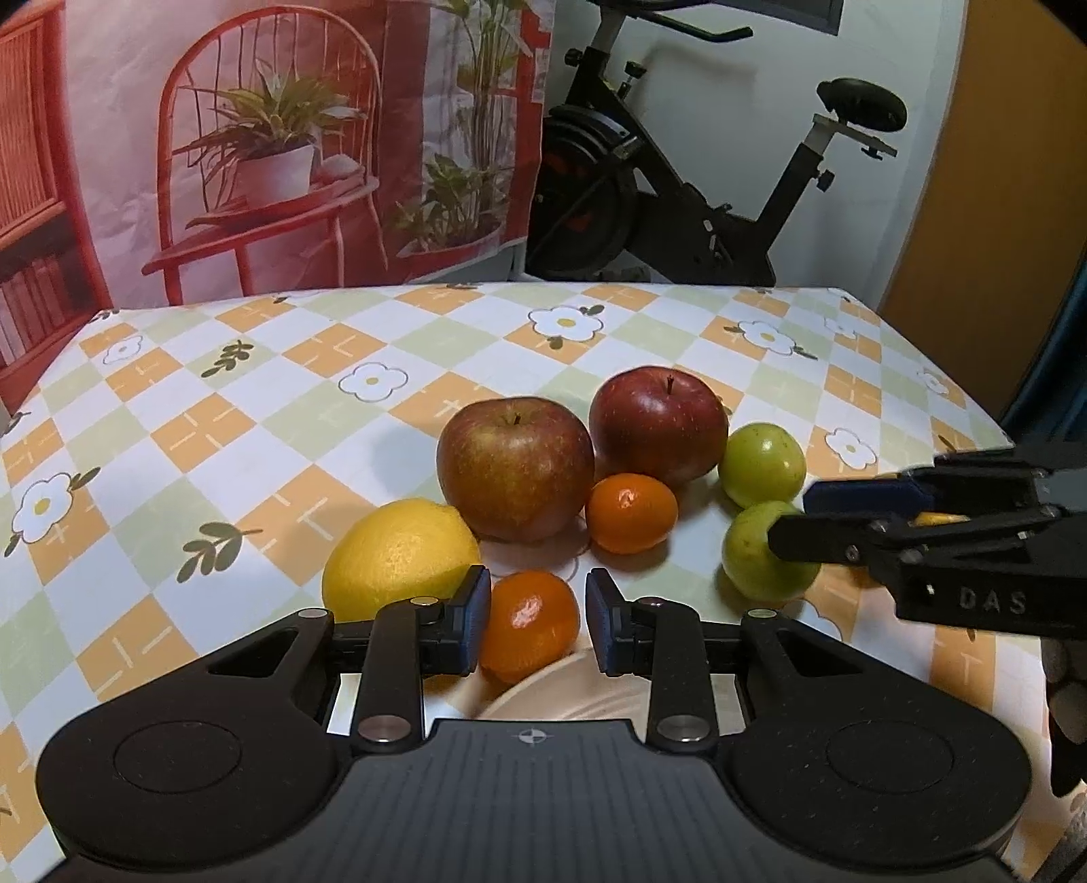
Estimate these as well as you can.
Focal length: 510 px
- Out of the mandarin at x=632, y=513 and the brownish apple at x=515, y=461, which is the smaller object in actual size?
- the mandarin
- Across the image, toward the mandarin, which way does the lemon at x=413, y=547 need to go? Left or right?
- right
- Please state how far the brownish apple at x=515, y=461 has to travel left/right, up/down and forward/back, in directions relative to the camera, to get to the mandarin at x=632, y=513. In mm, please.
- right: 49 millimetres, down: 22 millimetres, forward: 18 millimetres
